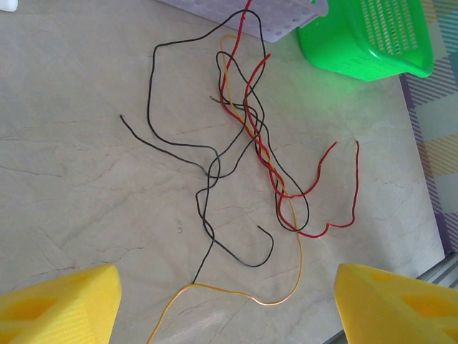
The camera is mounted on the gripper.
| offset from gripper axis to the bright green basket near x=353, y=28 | right: 151 mm, then up: 81 mm |
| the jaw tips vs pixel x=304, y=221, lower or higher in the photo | lower |
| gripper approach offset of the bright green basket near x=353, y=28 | 300 mm |
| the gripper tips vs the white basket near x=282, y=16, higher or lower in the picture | lower |
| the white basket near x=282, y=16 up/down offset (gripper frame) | up: 94 mm |
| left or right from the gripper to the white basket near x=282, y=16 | right |
